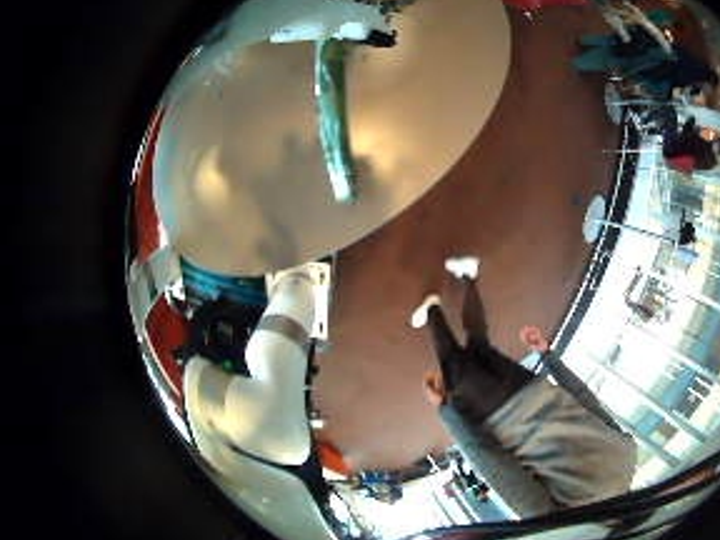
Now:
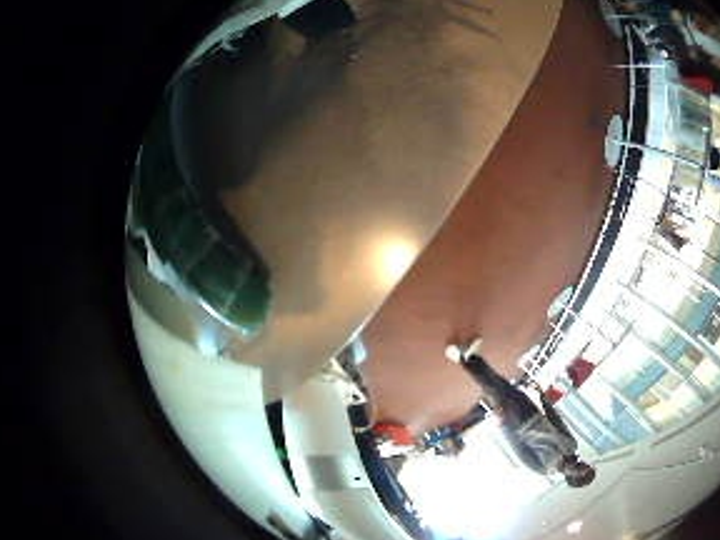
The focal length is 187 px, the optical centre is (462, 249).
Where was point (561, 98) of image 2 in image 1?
[546, 177]
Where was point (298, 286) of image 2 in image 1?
[364, 203]
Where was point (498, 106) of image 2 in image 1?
[437, 173]
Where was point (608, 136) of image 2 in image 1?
[589, 215]
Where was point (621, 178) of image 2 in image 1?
[597, 254]
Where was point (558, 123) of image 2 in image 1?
[540, 198]
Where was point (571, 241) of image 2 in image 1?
[543, 305]
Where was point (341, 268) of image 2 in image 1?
[379, 204]
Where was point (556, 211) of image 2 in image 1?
[529, 273]
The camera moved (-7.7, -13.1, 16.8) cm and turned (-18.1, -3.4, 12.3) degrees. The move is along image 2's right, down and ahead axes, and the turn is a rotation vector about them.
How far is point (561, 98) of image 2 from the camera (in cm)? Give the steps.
Same point in image 1: (546, 177)
Lens distortion: too large to triangulate
Estimated depth ≈ 94.3 cm
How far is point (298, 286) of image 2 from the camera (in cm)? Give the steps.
Same point in image 1: (364, 203)
Lens distortion: too large to triangulate
Estimated depth ≈ 6.8 cm
